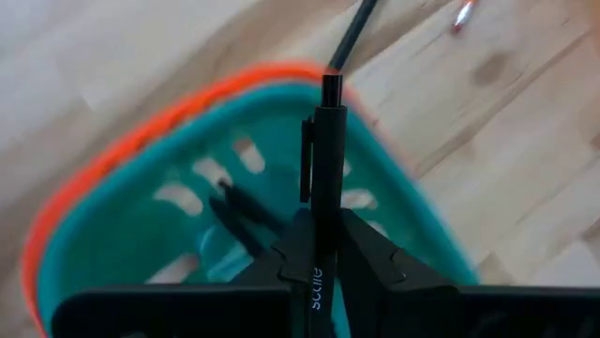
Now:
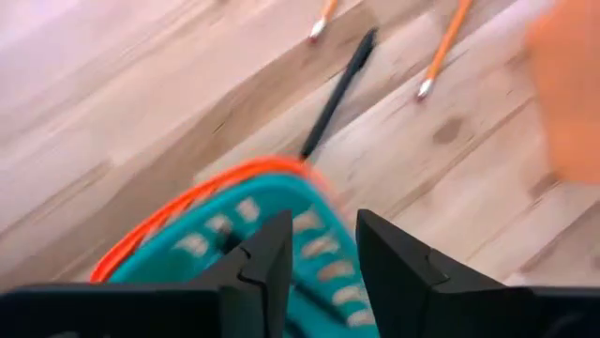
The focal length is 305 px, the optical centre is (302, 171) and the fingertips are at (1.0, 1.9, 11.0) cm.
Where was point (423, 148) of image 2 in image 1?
[462, 88]
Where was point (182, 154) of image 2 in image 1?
[173, 94]
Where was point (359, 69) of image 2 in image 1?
out of view
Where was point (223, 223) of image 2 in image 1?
[222, 176]
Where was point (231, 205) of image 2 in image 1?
[224, 133]
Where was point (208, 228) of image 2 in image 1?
[200, 176]
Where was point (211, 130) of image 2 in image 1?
[206, 66]
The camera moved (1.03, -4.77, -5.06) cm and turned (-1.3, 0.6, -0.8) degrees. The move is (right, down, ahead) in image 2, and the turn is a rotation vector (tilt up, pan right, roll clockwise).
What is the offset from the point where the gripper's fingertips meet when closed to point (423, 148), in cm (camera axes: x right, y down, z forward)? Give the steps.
Same point in image 1: (462, 88)
Lens distortion: small
Without the rotation = (462, 88) rotated by (1.3, -0.6, 0.8) degrees = (460, 83)
Disparity in y = 83 - 148 = -65 px
Pixels from centre = 83 - 171 = -88 px
Depth = (focal length × move down - pixels from centre × move ahead) / disparity = (305 × (-4.77) - (-88) × (-5.06)) / (-65) = (-1454.85 - 445.28) / (-65) = -1900.13 / (-65) = 29.2 cm
Right of the camera = (x - centre x) × depth / focal length = (423 - 302) × 29.2 / 305 = 11.6 cm
Down from the camera = (y - centre y) × depth / focal length = (148 - 171) × 29.2 / 305 = -2.2 cm
Offset = (right, down, depth) - fingertips = (11.6, -2.2, 29.2) - (1.0, 1.9, 11.0) = (10.6, -4.1, 18.2) cm
Would the fingertips close on that exact spot? no
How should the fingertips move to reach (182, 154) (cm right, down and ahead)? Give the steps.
Same point in image 1: (173, 94)
Lens distortion: small
Without the rotation = (173, 94) rotated by (1.3, -0.6, 0.8) degrees = (170, 84)
Disparity in y = 84 - 154 = -70 px
Pixels from centre = 84 - 171 = -87 px
Depth = (focal length × move down - pixels from centre × move ahead) / disparity = (305 × (-4.77) - (-87) × (-5.06)) / (-70) = (-1454.85 - 440.22) / (-70) = -1895.07 / (-70) = 27.1 cm
Right of the camera = (x - centre x) × depth / focal length = (182 - 302) × 27.1 / 305 = -10.7 cm
Down from the camera = (y - centre y) × depth / focal length = (154 - 171) × 27.1 / 305 = -1.5 cm
Offset = (right, down, depth) - fingertips = (-10.7, -1.5, 27.1) - (1.0, 1.9, 11.0) = (-11.7, -3.4, 16.1) cm
Would the fingertips close on that exact spot? no
